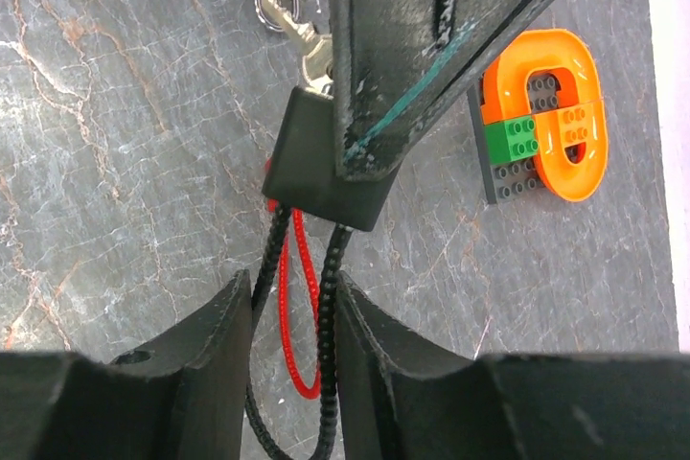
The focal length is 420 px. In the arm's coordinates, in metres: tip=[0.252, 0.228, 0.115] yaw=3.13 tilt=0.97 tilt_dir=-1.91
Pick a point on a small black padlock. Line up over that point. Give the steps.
Small black padlock: pixel (305, 184)
Where the gripper would land: (214, 260)
Offset right in the picture ≈ -0.014 m, after correcting for the viewing angle (in raw pixels, the point is right of the landing spot)
Offset up in the picture ≈ 0.029 m
Picture right, in the arm's axes = (cos(yaw), sin(yaw)) = (cos(3.13), sin(3.13)) = (-1.000, 0.012)
Picture up, in the arm's axes = (-sin(yaw), cos(yaw)) = (-0.012, -1.000)
Move = offset right * picture right + offset up * picture up = -0.014 * (-1.000, 0.012) + 0.029 * (-0.012, -1.000) = (0.014, -0.029) m
New position = tip + move = (0.252, 0.228) + (0.014, -0.029) = (0.266, 0.199) m
Length of the move = sqrt(0.014^2 + (-0.029)^2) = 0.032 m
Lined up to begin with (within 0.02 m)? 0.032 >= 0.02, so no
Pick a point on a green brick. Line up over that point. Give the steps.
Green brick: pixel (511, 133)
Where the gripper would land: (214, 260)
Offset right in the picture ≈ 0.218 m
Offset up in the picture ≈ 0.093 m
Picture right, in the arm's axes = (cos(yaw), sin(yaw)) = (cos(3.13), sin(3.13)) = (-1.000, 0.012)
Picture up, in the arm's axes = (-sin(yaw), cos(yaw)) = (-0.012, -1.000)
Move = offset right * picture right + offset up * picture up = 0.218 * (-1.000, 0.012) + 0.093 * (-0.012, -1.000) = (-0.219, -0.090) m
New position = tip + move = (0.252, 0.228) + (-0.219, -0.090) = (0.033, 0.138) m
Length of the move = sqrt((-0.219)^2 + (-0.090)^2) = 0.237 m
Lined up to begin with (within 0.02 m)? 0.237 >= 0.02, so no
